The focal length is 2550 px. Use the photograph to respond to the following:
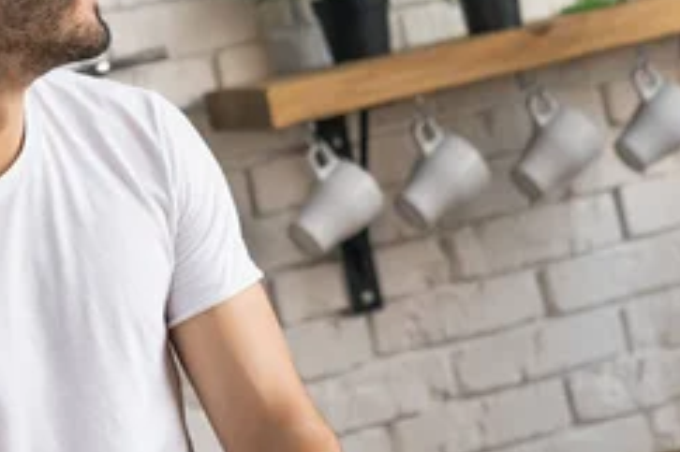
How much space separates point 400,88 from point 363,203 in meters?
0.22

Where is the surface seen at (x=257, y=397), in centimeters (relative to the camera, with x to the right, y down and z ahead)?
(-8, 17, 256)

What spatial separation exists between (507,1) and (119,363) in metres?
1.64

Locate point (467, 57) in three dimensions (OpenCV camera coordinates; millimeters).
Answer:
(193, -254, 3841)

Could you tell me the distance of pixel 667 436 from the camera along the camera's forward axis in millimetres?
4267

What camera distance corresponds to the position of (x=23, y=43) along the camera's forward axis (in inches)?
93.0

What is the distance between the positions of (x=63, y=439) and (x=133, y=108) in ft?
1.16

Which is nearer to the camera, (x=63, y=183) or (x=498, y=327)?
(x=63, y=183)

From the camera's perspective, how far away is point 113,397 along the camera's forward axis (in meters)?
2.44

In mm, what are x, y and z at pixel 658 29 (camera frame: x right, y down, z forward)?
(492, -304, 3917)

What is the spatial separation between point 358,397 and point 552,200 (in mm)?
460

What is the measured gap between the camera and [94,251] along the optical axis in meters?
2.45

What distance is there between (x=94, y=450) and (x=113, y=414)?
0.13ft

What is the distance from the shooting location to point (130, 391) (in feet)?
8.05

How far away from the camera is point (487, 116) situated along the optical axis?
4.16 meters

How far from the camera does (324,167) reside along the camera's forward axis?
4.02 m

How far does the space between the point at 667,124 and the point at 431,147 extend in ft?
1.25

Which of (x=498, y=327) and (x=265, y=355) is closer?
(x=265, y=355)

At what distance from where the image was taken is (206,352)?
256 cm

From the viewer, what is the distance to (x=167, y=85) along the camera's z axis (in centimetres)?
403

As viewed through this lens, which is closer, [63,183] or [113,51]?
[63,183]
